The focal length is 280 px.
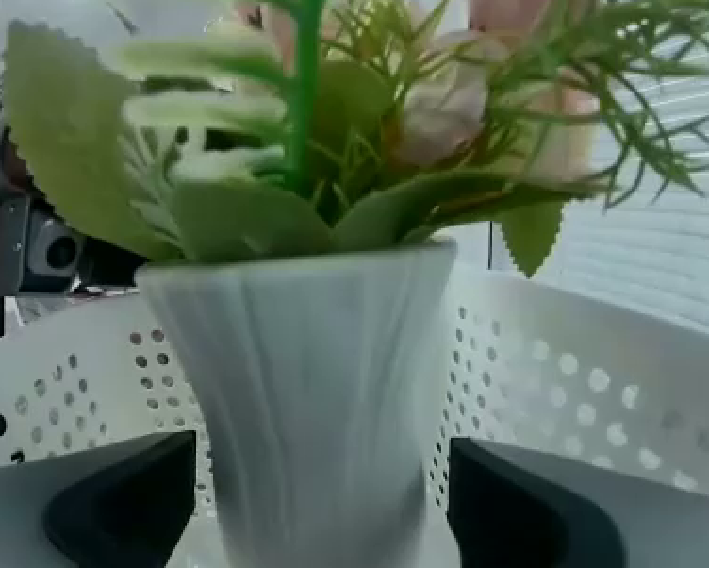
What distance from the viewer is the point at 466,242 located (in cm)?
64.2

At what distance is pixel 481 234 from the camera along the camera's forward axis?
0.59 metres

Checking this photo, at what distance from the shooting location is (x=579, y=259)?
0.38 meters

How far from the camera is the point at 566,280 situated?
40.2cm

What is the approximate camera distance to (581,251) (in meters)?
0.37

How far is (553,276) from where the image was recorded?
429 millimetres
